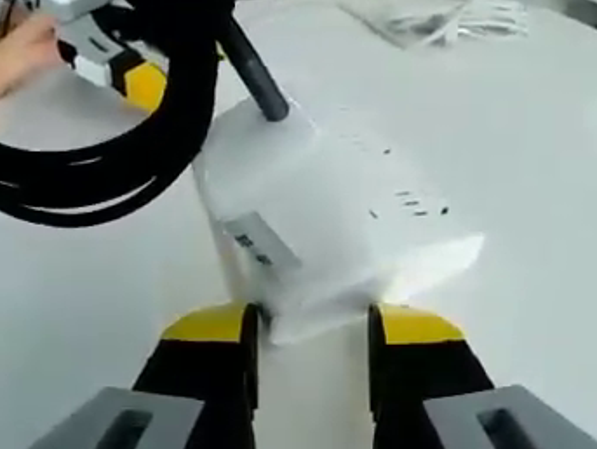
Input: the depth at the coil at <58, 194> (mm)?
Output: 99 mm
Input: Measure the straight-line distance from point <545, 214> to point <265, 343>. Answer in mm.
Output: 165 mm
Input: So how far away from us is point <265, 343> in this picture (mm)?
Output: 133 mm
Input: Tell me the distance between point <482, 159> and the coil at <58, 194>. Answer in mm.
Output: 229 mm
